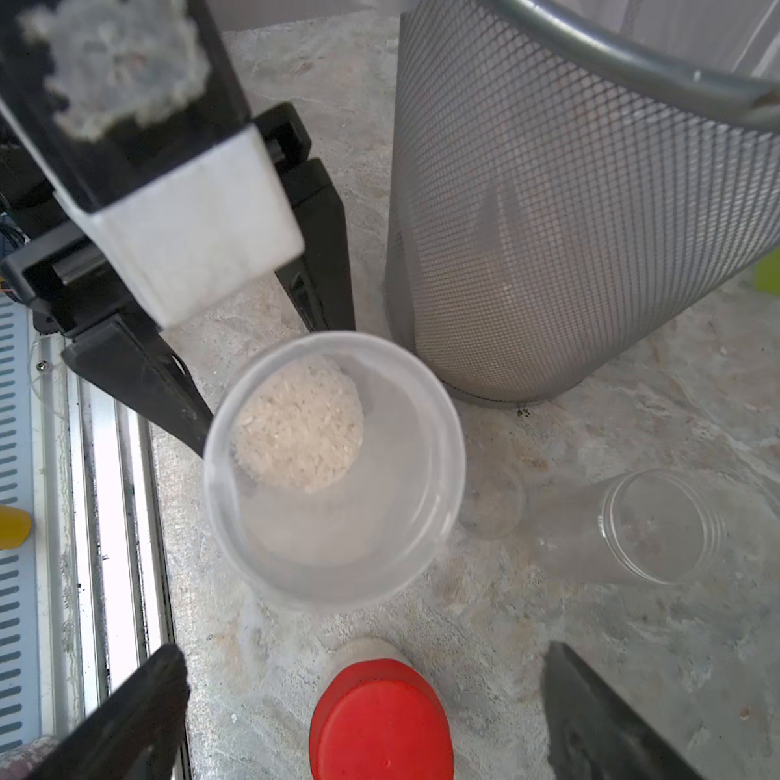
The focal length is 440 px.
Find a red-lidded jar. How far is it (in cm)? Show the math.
Location: (383, 723)
Edge pixels: (315, 709), (443, 709)
Size in the image = 443 − 315 = 128 px
True size ≈ 6.4 cm
Distance from the camera = focal length × true size / size in the image = 440 × 6.4 / 128 = 22.0 cm
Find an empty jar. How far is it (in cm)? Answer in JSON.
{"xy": [654, 526], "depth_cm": 25.9}
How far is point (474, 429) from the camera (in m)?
0.40
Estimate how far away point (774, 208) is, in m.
0.17
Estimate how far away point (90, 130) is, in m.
0.07
